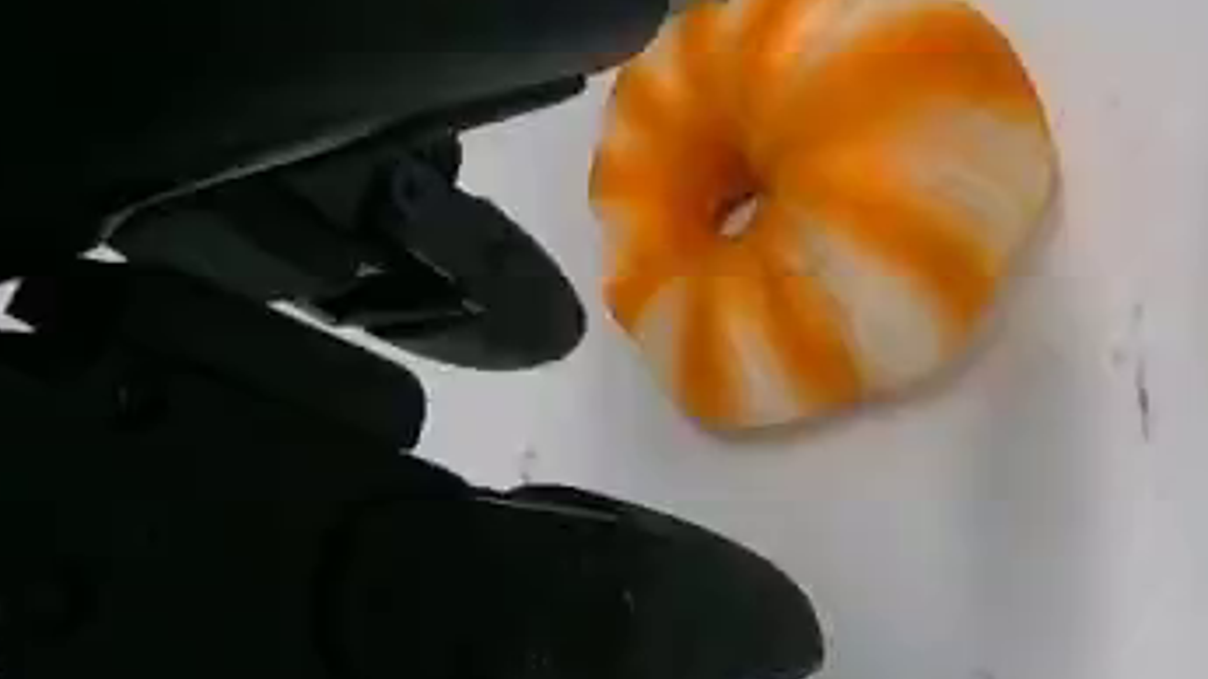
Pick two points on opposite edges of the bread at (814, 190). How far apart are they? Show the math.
True span ~ 10.6 cm
Endpoints: (604, 255), (1049, 119)
Span in the image = sqrt((1049 - 604)**2 + (255 - 119)**2) = 465 px
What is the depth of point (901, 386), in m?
0.307
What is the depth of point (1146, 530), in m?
0.280
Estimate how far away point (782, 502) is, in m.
0.309
